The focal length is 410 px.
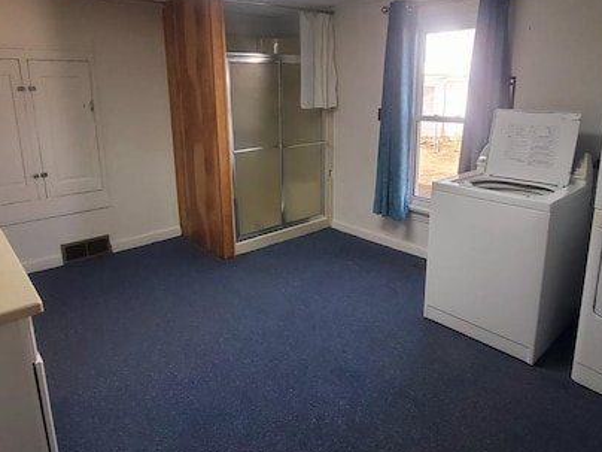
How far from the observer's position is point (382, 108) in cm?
336

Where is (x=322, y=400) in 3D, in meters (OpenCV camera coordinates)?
(0.11, 0.83, 2.10)

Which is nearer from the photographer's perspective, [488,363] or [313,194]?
[488,363]

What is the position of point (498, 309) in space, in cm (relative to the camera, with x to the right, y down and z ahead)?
(111, 45, 234)

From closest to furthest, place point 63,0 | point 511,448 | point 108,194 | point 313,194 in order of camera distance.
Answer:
1. point 511,448
2. point 63,0
3. point 108,194
4. point 313,194

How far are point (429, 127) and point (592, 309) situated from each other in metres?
1.90

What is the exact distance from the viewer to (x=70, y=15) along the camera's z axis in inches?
121

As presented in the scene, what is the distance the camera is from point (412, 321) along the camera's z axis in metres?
2.71

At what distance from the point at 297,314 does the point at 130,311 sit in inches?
45.0

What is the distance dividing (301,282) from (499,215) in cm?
156

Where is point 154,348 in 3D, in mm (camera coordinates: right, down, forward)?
(-857, 692, 2510)

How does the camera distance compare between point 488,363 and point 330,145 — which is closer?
point 488,363

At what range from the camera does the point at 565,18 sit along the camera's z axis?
7.71ft

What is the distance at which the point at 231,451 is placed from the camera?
185 centimetres

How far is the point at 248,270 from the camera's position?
3422 millimetres

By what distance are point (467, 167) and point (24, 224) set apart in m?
3.47

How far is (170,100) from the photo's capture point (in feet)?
12.3

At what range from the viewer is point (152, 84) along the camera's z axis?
3.62 m

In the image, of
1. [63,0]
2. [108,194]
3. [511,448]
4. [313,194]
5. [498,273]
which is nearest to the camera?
[511,448]

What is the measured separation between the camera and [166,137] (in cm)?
384

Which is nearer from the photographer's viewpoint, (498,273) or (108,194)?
(498,273)

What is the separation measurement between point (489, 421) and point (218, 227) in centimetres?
240

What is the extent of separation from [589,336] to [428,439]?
970mm
